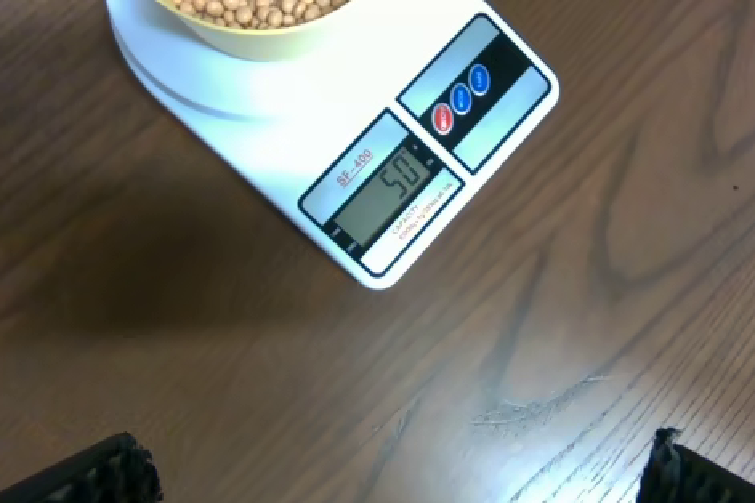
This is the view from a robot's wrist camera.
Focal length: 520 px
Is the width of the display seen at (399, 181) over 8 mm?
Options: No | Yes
Yes
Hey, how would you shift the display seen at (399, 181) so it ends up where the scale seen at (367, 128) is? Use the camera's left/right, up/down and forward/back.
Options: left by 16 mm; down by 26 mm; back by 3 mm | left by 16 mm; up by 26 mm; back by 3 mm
left by 16 mm; up by 26 mm; back by 3 mm
